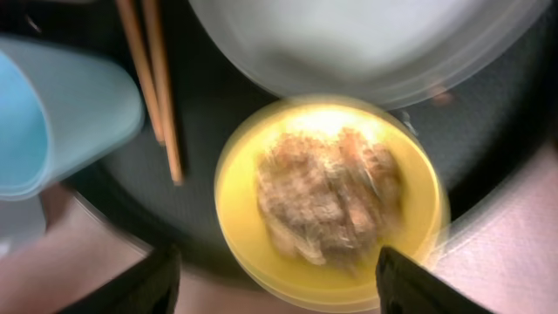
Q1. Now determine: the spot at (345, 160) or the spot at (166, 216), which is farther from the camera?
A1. spot at (166, 216)

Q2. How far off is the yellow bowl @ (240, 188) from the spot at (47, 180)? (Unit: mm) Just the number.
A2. 101

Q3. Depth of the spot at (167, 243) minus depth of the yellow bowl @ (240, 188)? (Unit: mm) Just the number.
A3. 67

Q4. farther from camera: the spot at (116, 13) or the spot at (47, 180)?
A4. spot at (116, 13)

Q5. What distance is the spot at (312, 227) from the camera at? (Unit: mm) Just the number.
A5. 181

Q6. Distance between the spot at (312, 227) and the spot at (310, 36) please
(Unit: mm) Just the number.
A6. 119

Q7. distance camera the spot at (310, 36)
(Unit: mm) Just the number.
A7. 171

